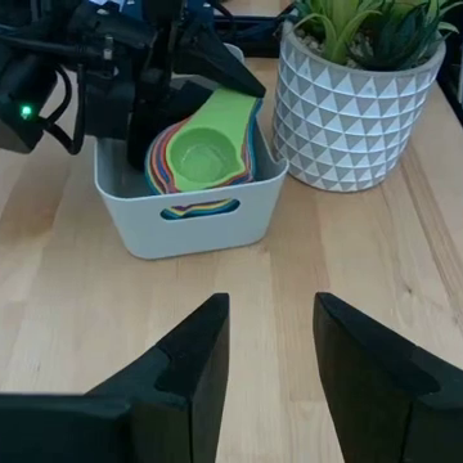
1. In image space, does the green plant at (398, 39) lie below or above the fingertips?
Above.
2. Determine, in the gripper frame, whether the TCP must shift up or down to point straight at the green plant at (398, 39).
Up.
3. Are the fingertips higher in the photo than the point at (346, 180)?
No.
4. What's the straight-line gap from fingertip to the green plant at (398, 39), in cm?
27.5 centimetres.
